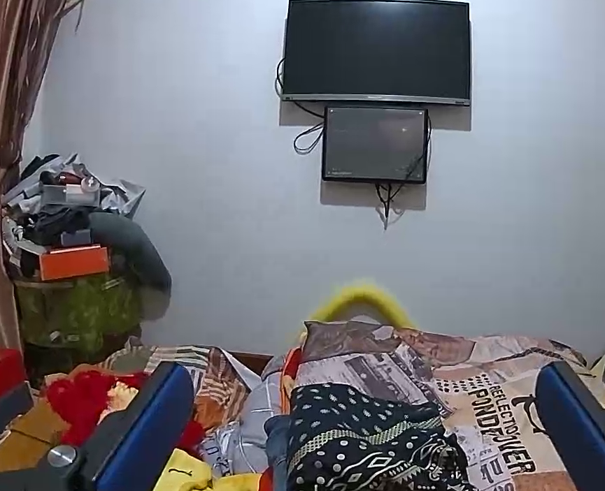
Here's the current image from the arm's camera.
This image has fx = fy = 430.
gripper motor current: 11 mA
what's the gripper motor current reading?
11 mA

Which one is deeper in the image, the spot at pixel (x=387, y=484) or the spot at pixel (x=425, y=3)?
spot at pixel (x=425, y=3)

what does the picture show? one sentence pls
It shows a robot gripper's view of a bed with printed covers and rumpled cloth, facing a pale wall with a screen mounted on it.

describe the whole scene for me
A cluttered bedroom-like space with a pale wall, where a dark flat screen is mounted above a smaller dark panel with loose cables. Below are printed bedding, a black and white patterned cloth and some red and yellow items, with a pile of assorted stuff on the left by a brown curtain. Two blue gripper fingers show at the lower left and right.

From where this photo was taken, how far away is the bed cover @ (x=503, y=467), in metres? Round it. Just the number.
0.5

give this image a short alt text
Messy bed below a wall-mounted screen

If you stretched a string from the spot at pixel (x=309, y=227) straight to the spot at pixel (x=387, y=484), how long would it be, in metres? Round it. Just the number.
1.4

